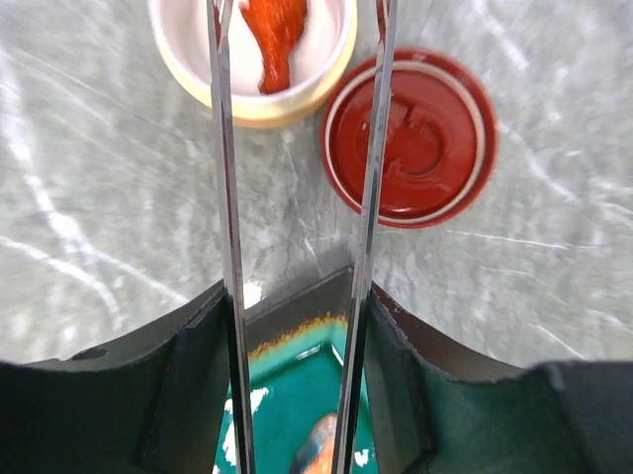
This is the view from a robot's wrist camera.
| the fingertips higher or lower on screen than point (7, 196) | lower |
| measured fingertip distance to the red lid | 0.167 m |
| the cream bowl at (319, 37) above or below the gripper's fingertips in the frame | above |
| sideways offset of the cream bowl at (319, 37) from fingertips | right: 0.007 m |
